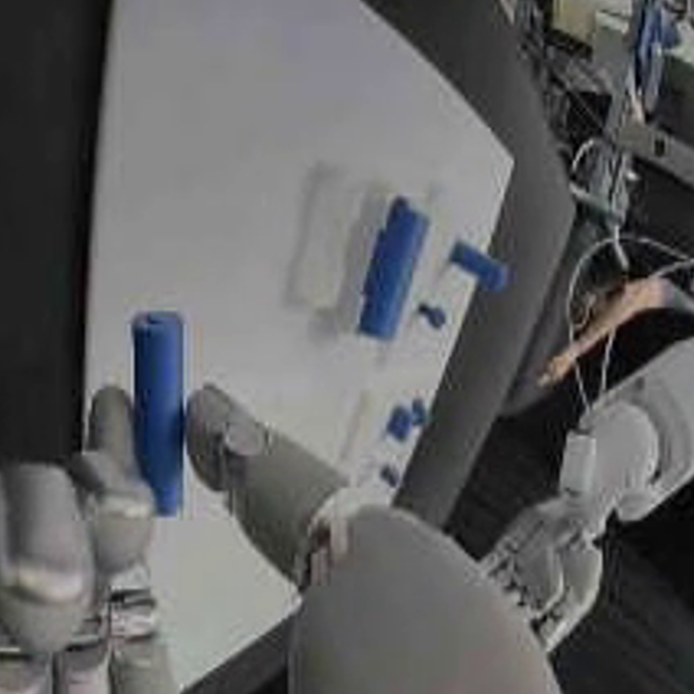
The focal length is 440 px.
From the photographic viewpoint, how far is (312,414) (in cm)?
28.5

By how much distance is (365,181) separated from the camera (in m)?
0.251

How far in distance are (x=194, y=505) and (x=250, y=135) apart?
0.488 ft

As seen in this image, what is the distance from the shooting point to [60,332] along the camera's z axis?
0.134m

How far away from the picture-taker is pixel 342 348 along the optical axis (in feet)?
0.944

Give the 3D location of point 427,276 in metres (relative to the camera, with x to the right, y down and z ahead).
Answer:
(0.062, -0.044, 0.349)

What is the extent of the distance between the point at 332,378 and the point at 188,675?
218 millimetres

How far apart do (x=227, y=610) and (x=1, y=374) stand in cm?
23.5

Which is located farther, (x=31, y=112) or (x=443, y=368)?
(x=443, y=368)

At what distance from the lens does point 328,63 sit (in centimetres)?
20.4

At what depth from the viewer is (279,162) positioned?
19.7 cm

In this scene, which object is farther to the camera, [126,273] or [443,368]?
[443,368]

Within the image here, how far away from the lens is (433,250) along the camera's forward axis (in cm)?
34.5

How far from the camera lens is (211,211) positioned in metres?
0.175

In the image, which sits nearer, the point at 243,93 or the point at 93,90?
the point at 93,90

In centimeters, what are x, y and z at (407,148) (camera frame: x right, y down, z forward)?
(4.1, -9.8, 27.6)
